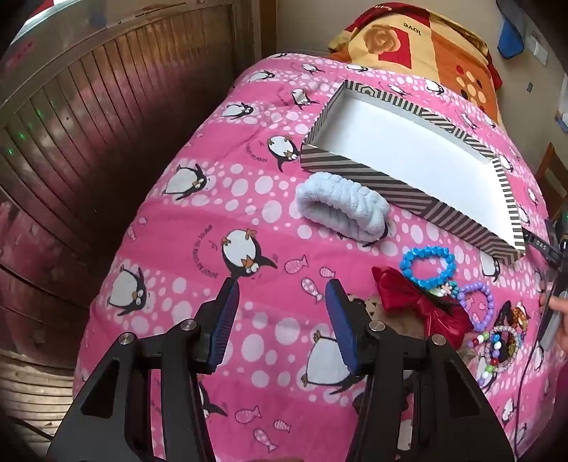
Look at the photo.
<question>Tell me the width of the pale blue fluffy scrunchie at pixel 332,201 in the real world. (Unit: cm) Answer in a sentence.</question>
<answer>For the pale blue fluffy scrunchie at pixel 332,201, the width is 4.8 cm.</answer>
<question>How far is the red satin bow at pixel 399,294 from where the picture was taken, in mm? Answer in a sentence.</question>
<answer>The red satin bow at pixel 399,294 has a depth from the camera of 128 mm.</answer>
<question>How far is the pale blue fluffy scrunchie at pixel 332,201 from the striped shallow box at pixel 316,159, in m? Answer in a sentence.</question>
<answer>In the real scene, the pale blue fluffy scrunchie at pixel 332,201 and the striped shallow box at pixel 316,159 are separated by 0.065 m, point to point.</answer>
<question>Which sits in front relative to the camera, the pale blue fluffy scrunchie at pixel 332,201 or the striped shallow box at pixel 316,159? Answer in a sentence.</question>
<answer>For the pale blue fluffy scrunchie at pixel 332,201 versus the striped shallow box at pixel 316,159, closer to the camera is the pale blue fluffy scrunchie.</answer>
